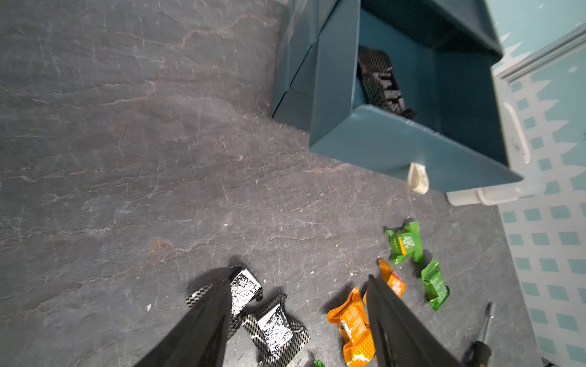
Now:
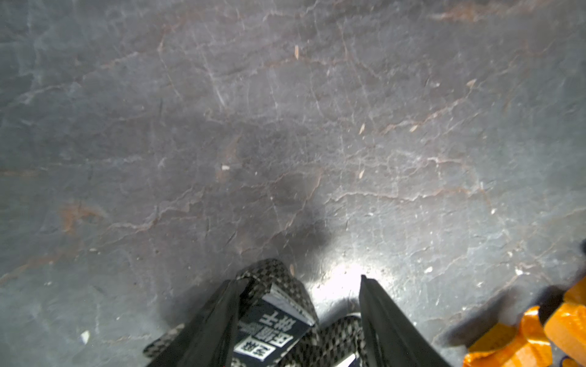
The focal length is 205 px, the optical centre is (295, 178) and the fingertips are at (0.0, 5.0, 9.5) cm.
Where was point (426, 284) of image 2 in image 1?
[311, 279]
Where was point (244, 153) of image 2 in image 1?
[234, 219]
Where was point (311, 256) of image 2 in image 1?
[260, 265]
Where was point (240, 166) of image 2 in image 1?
[232, 224]
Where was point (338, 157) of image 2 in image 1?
[272, 221]
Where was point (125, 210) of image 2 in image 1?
[180, 242]
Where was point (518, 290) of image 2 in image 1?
[352, 283]
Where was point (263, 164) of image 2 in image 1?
[241, 224]
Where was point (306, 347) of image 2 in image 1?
[257, 310]
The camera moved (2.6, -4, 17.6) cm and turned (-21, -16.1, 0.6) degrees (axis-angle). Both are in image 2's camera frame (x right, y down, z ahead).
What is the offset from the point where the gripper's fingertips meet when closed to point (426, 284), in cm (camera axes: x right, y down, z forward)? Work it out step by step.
Same point in image 1: (311, 279)
Lens distortion: small
Corrected for the turn = (311, 279) rotated by (21, 16.1, -0.6) degrees = (368, 199)
Shift in y = 199 - 284 = -85 px
Pixels from centre = 199 - 178 = 21 px
Depth = (focal length * move down - pixels from centre * move ahead) / shift = (205 * (-4) - 21 * 17.6) / (-85) = (-820 - 369.6) / (-85) = -1189.6 / (-85) = 14.0 cm
Right of the camera ~ 9.0 cm
Down from the camera ~ 6.8 cm
From the fingertips = (right, down, depth) - fingertips = (9.0, 6.8, 14.0) - (0.0, 5.0, 9.5) = (9.0, 1.8, 4.5) cm
Would the fingertips close on that exact spot? no
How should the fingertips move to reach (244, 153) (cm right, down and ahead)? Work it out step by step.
Same point in image 1: (234, 219)
Lens distortion: small
Corrected for the turn = (234, 219) rotated by (21, 16.1, -0.6) degrees = (294, 143)
Shift in x = 294 - 244 = 50 px
Pixels from centre = 294 - 295 = -1 px
Depth = (focal length * move right - pixels from centre * move ahead) / shift = (205 * 2.6 - (-1) * 17.6) / 50 = (533 - (-17.6)) / 50 = 550.6 / 50 = 11.0 cm
Right of the camera ~ -2.8 cm
Down from the camera ~ -1.2 cm
From the fingertips = (right, down, depth) - fingertips = (-2.8, -1.2, 11.0) - (0.0, 5.0, 9.5) = (-2.8, -6.2, 1.5) cm
Would the fingertips close on that exact spot? no
